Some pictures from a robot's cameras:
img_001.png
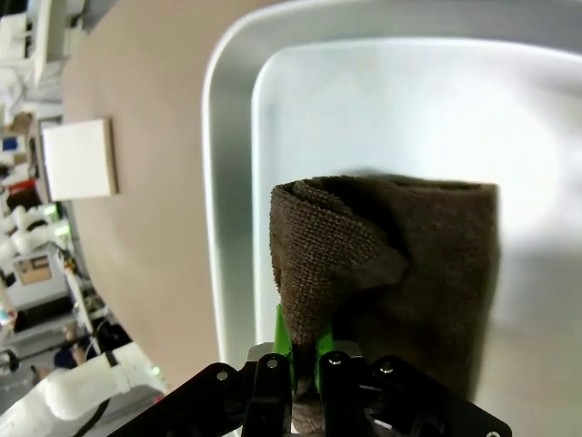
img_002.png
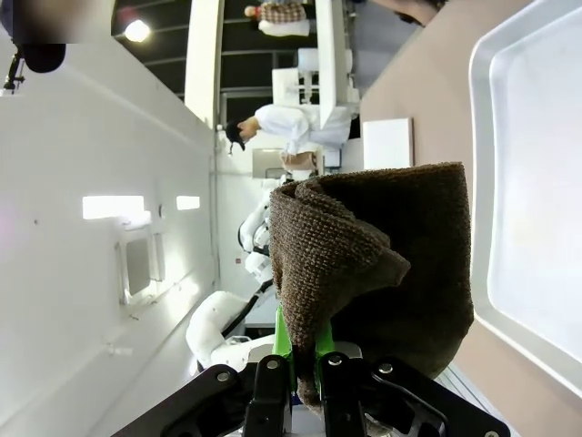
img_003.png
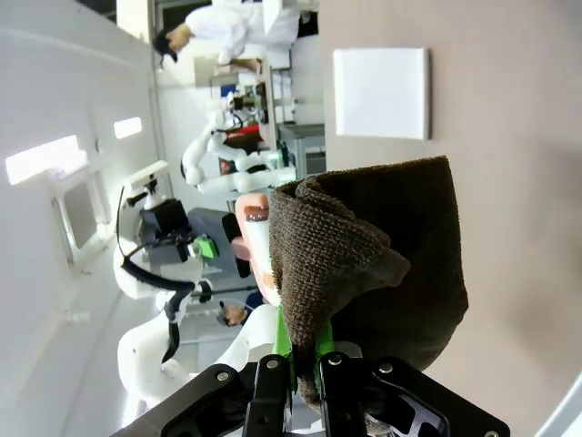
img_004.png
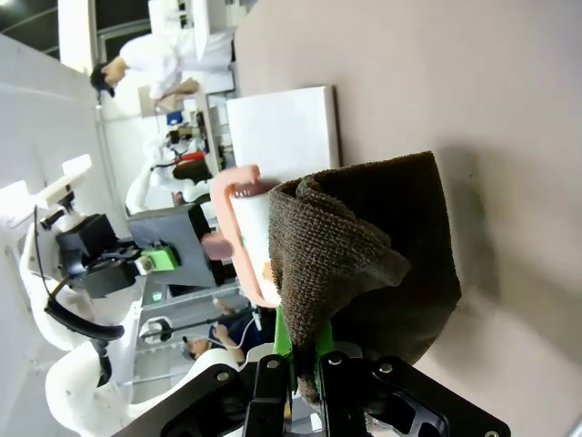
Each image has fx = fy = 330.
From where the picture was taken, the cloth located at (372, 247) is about 113 mm away.
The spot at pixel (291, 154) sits 328 mm from the camera.
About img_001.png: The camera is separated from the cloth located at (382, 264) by 116 mm.
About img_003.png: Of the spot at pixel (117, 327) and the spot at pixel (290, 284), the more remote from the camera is the spot at pixel (117, 327).
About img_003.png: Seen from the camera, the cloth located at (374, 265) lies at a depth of 114 mm.
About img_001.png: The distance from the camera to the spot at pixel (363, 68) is 135 mm.
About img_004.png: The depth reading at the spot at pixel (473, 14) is 121 mm.
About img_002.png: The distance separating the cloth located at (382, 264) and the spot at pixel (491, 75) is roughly 387 mm.
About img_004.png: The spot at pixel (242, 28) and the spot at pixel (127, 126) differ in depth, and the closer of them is the spot at pixel (242, 28).
